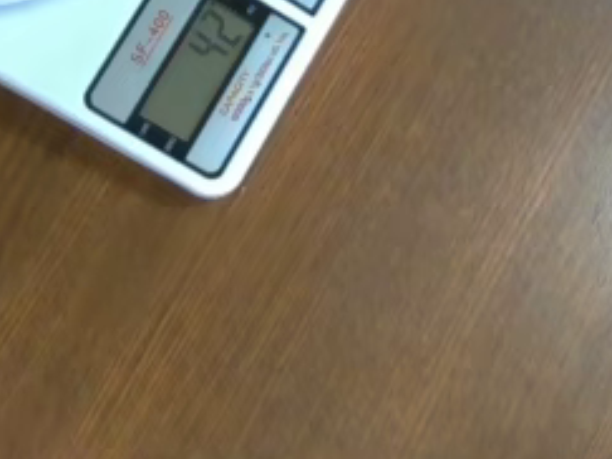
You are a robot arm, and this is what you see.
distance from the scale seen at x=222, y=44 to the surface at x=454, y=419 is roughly 16.5 centimetres
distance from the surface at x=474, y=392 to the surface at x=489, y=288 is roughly 4.0 centimetres
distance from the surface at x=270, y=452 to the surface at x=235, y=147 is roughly 11.3 centimetres
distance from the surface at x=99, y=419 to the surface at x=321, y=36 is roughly 16.4 centimetres
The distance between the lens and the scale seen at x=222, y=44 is 30.4 centimetres.
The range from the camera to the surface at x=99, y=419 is 29.6 centimetres.
